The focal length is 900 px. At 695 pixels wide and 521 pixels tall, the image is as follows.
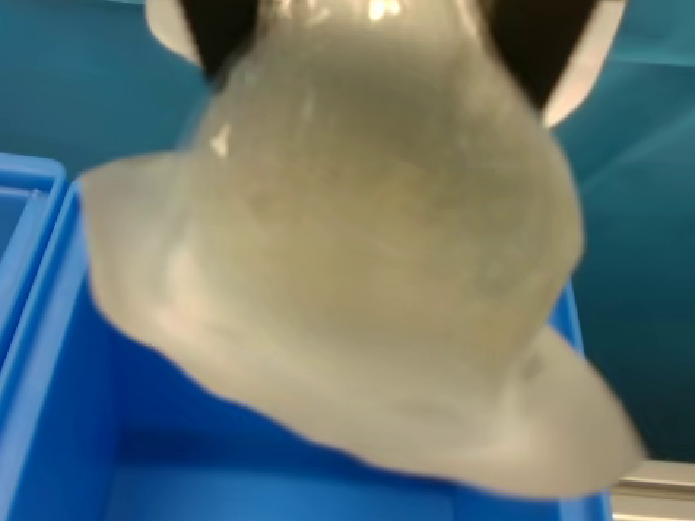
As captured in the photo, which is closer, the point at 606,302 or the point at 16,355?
the point at 16,355

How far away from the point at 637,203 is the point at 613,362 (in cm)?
13.0

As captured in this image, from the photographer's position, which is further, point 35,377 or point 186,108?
point 186,108

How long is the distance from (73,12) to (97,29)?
13mm

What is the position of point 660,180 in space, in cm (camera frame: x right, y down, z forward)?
(16.5, -4.3, 47.8)

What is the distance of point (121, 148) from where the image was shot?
46.9cm

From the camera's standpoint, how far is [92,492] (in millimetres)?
310

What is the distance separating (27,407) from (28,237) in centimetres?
5.3

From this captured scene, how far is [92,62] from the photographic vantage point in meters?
0.43

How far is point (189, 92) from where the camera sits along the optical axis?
17.47 inches

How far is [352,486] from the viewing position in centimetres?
36.4

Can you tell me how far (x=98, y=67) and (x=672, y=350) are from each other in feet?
1.25

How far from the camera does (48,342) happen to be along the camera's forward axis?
236mm

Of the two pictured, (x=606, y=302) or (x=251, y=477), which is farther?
(x=606, y=302)

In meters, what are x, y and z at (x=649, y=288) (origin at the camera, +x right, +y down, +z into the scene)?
(0.176, 0.016, 0.532)

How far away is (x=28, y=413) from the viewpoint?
221 millimetres

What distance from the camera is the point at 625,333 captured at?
55.8 cm
